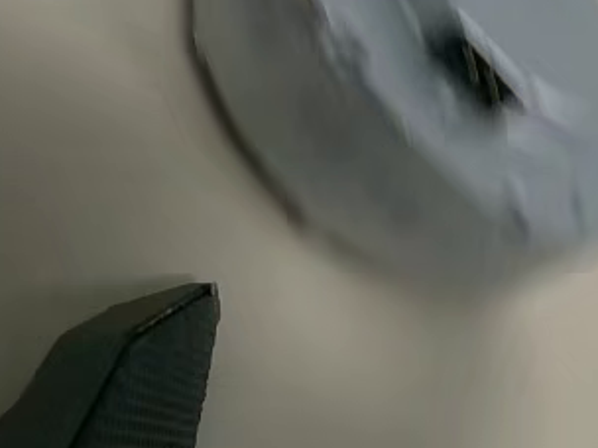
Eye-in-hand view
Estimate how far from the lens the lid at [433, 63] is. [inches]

4.2in

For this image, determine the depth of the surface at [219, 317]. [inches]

4.2in

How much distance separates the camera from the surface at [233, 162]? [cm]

12.0cm

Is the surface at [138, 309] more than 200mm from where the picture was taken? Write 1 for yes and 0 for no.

0

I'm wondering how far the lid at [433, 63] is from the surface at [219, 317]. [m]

0.046m

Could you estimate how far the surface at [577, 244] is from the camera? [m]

0.118m

